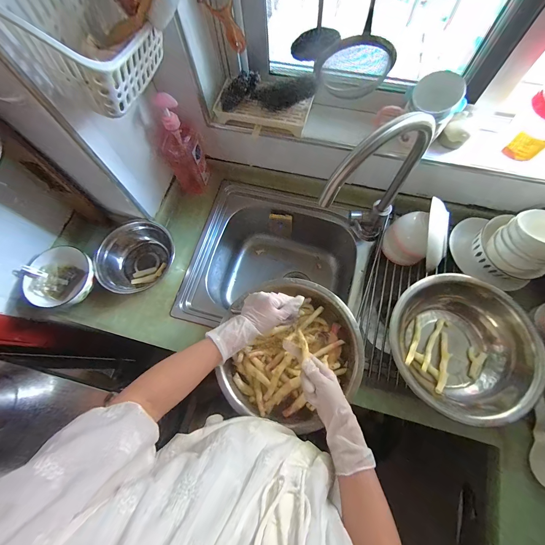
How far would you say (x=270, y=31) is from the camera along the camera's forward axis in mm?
982

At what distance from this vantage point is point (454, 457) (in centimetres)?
62.3

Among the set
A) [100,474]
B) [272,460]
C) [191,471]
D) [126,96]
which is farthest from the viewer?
[126,96]

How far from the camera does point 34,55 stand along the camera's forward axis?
0.35m

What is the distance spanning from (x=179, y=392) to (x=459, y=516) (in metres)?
0.68

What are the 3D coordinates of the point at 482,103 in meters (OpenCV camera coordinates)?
(0.434, -0.350, 0.541)

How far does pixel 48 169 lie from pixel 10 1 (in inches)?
15.67

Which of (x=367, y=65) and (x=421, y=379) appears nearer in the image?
(x=367, y=65)

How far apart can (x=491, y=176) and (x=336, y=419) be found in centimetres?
60.8

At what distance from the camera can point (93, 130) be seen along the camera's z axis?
47.7 centimetres

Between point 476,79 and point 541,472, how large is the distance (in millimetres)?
787

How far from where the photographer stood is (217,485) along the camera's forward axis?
26.6 cm

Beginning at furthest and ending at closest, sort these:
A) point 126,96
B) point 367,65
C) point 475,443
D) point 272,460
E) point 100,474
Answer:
point 475,443, point 367,65, point 126,96, point 272,460, point 100,474

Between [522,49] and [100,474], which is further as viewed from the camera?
[522,49]

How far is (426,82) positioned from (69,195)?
0.88 metres

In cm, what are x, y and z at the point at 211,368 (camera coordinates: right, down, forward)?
(-10.4, 16.3, 44.4)

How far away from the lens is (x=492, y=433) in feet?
1.87

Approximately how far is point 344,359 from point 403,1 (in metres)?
1.10

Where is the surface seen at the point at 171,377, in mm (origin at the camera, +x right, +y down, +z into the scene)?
(-156, 163, 407)

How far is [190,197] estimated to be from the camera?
2.537 feet

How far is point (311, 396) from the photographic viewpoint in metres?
0.45

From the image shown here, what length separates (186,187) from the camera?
76.9 cm

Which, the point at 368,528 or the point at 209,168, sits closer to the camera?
the point at 368,528
